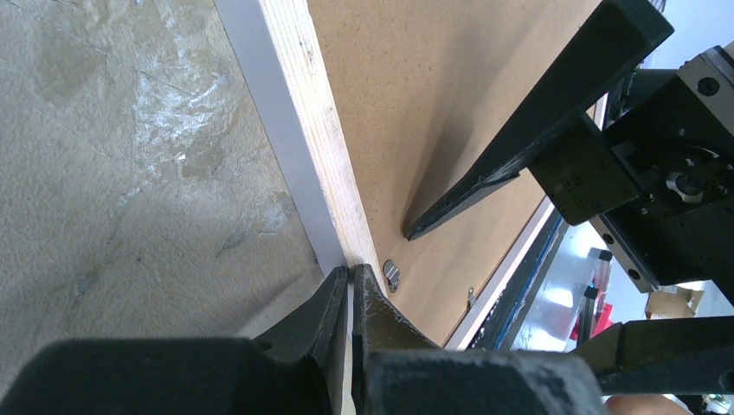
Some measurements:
Question: Not the pixel distance, the real one: how far is the spot at pixel column 305, row 191 from the spot at pixel column 627, row 310, in centimetres? Leave out the unit.
Answer: 133.7

Question: the spot at pixel column 148, row 135 or the spot at pixel column 305, row 191 nearer to camera
Answer: spot at pixel column 148, row 135

Question: the spot at pixel column 593, row 250 further than 200 cm from cam
Reply YES or NO.
Answer: NO

Question: Compute the norm of the vector from the spot at pixel column 671, row 141 to the spot at pixel column 593, row 250. In centimetres, please. Leave out the unit.
Answer: 77.1

Question: Relative to the camera, is the spot at pixel column 563, row 263 nearer than the spot at pixel column 671, row 141? Reply YES or NO.
Answer: NO

